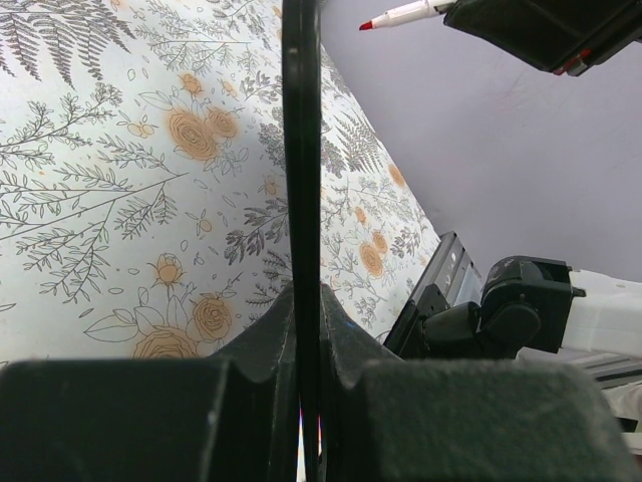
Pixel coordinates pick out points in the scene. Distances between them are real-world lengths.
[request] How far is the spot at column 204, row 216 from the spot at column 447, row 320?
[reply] 26.5 cm
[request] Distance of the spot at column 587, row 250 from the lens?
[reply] 59.0 cm
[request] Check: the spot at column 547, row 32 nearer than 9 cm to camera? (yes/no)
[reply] no
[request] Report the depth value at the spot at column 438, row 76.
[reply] 59.0 cm
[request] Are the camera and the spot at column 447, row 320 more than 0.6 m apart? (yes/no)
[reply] no
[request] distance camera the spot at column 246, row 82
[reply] 38.5 cm
